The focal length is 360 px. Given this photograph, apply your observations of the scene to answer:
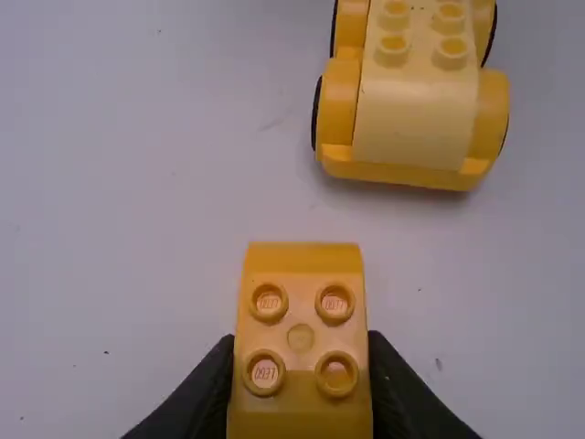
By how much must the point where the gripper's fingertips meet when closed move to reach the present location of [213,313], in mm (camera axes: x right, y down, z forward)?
(-27, -7, 14)

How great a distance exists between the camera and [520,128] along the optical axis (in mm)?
138

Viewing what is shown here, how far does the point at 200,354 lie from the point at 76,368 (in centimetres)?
3.7

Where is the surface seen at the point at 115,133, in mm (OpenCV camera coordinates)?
(-76, -36, 145)

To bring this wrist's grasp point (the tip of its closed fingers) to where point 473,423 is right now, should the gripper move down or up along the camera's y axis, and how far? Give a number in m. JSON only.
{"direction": "down", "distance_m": 0.018}

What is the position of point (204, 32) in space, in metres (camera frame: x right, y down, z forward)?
(-0.047, -0.094, 0.174)

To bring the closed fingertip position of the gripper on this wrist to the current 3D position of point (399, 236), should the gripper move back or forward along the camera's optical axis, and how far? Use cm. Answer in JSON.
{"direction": "forward", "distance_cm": 2.3}

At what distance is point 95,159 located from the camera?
139mm

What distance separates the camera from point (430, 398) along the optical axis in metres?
0.061

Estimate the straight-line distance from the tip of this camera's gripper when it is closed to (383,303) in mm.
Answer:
30

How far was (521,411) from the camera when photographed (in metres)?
0.093

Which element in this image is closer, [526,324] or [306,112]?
[526,324]

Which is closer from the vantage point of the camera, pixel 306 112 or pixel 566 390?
pixel 566 390

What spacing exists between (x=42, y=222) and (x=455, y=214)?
5.73 inches

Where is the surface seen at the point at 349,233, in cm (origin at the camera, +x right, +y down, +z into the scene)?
(1.6, 0.4, 11.9)

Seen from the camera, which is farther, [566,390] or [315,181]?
[315,181]

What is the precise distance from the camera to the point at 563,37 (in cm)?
16.1

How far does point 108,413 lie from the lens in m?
0.097

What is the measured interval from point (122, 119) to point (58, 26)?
0.084 metres

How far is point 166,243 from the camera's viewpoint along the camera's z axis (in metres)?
0.121

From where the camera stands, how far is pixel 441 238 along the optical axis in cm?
11.7

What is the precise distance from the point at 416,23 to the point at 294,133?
0.185ft

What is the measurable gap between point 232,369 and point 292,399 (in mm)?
15

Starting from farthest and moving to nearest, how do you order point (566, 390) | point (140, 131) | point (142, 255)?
point (140, 131), point (142, 255), point (566, 390)

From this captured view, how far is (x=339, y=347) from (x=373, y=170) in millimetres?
55

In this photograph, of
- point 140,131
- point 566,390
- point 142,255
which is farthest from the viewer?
point 140,131

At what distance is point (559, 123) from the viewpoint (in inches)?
5.44
